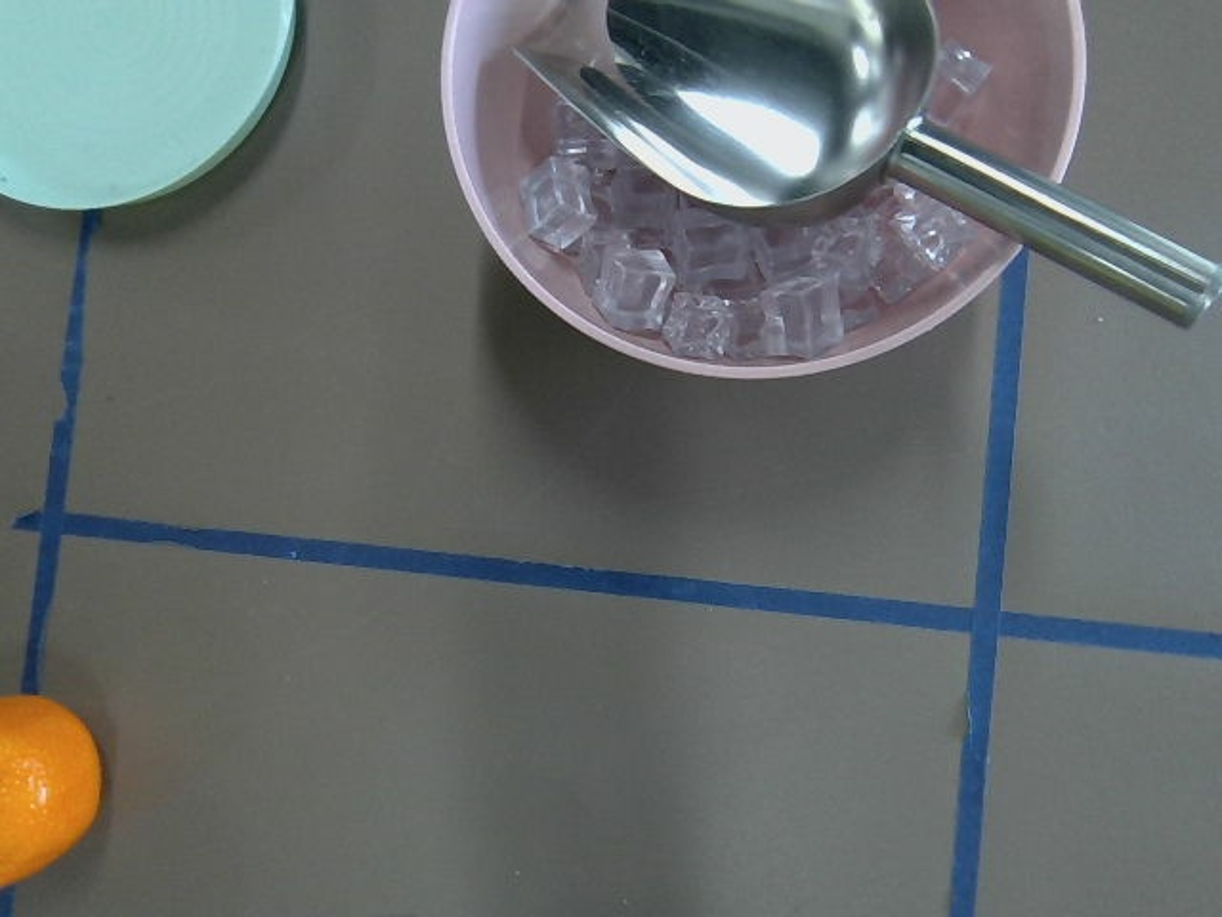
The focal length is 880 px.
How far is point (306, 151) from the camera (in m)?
0.39
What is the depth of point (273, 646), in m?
0.38
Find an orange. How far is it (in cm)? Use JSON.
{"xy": [48, 753], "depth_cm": 35.2}
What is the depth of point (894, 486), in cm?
36.1
